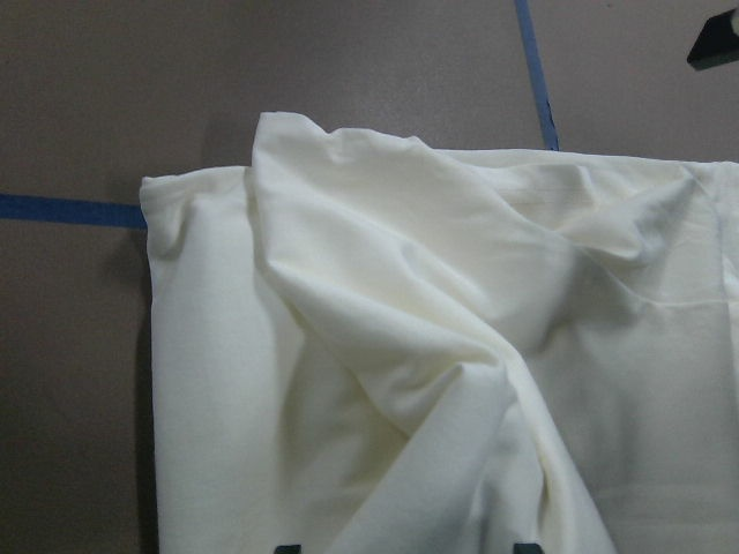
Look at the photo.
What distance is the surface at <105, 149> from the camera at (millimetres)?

Approximately 220 mm.

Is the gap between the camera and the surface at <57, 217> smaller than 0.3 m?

Yes.

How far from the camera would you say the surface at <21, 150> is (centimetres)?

Approximately 21.0 cm.

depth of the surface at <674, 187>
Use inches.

Approximately 12.1 in.

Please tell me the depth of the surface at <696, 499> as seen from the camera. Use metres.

Approximately 0.246 m.

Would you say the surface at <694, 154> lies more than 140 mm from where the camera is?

Yes.

